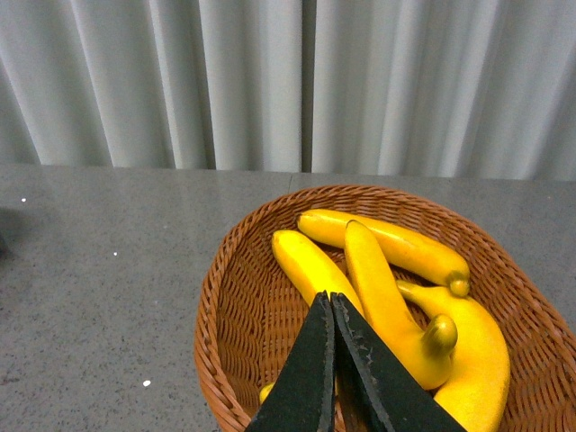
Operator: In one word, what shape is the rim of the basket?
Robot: Oval
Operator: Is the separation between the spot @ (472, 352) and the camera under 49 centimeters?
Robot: yes
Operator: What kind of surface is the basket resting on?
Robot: It sits on a grey, speckled surface.
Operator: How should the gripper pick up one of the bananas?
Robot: Gently, around its middle
